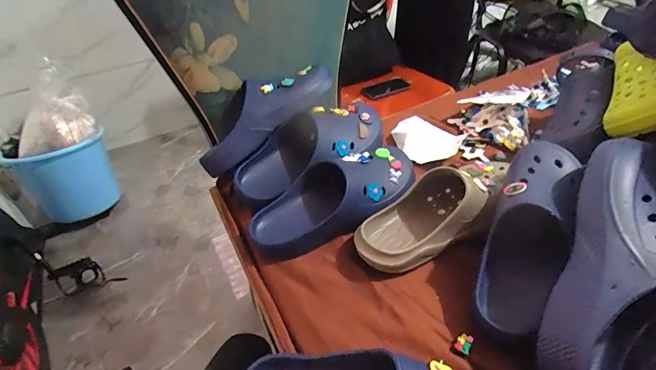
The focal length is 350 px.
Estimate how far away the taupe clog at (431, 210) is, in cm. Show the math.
Endpoints: (355, 248), (509, 164)
Physical size ≈ 25.2 cm
Apparent size = √((509 − 355)² + (248 − 164)²) = 175 px
Distance = focal length × physical size / apparent size = 350 × 25.2 / 175 = 50.4 cm
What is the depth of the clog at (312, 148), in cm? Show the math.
Endpoints: (233, 185), (376, 111)
Physical size ≈ 27.9 cm
Apparent size = √((376 − 233)² + (185 − 111)²) = 161 px
Distance = focal length × physical size / apparent size = 350 × 27.9 / 161 = 60.7 cm
